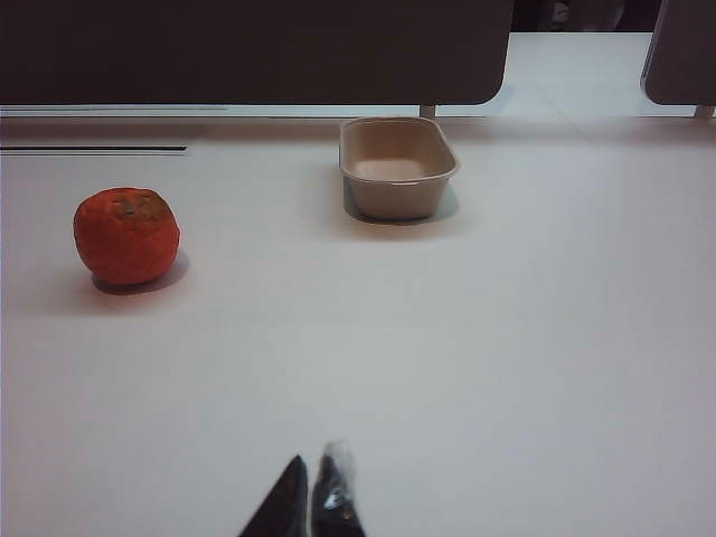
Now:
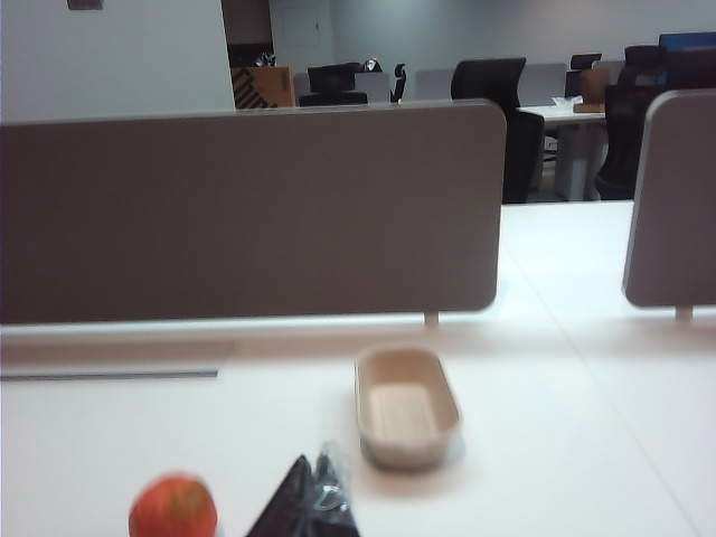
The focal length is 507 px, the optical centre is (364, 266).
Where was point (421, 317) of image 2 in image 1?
[416, 109]
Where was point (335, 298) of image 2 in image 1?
[320, 77]
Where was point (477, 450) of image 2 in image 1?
[471, 207]
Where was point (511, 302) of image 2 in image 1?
[517, 103]
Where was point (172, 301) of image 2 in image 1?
[135, 75]
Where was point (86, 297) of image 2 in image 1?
[38, 67]
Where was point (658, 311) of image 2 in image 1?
[677, 109]
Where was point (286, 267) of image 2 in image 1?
[264, 34]
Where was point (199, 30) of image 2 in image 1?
out of view
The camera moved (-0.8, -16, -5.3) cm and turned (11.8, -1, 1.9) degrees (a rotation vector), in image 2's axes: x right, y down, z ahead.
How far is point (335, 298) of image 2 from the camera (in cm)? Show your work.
In image 1: (320, 77)
Lens distortion: small
Corrected for the turn = (320, 77) rotated by (-11.8, 1, -1.9) degrees = (327, 190)
Shift in y = 190 - 298 = -108 px
Pixels from centre = 190 - 266 = -76 px
Depth = (focal length * move down - pixels from centre * move ahead) / shift = (507 * (-16) - (-76) * (-5.3)) / (-108) = (-8112 - 402.8) / (-108) = -8514.8 / (-108) = 78.8 cm
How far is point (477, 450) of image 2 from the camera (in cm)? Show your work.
In image 1: (471, 207)
Lens distortion: small
Corrected for the turn = (471, 207) rotated by (-11.8, 1, -1.9) degrees = (480, 308)
Shift in y = 308 - 450 = -142 px
Pixels from centre = 308 - 266 = 42 px
Depth = (focal length * move down - pixels from centre * move ahead) / shift = (507 * (-16) - 42 * (-5.3)) / (-142) = (-8112 - (-222.6)) / (-142) = -7889.4 / (-142) = 55.6 cm
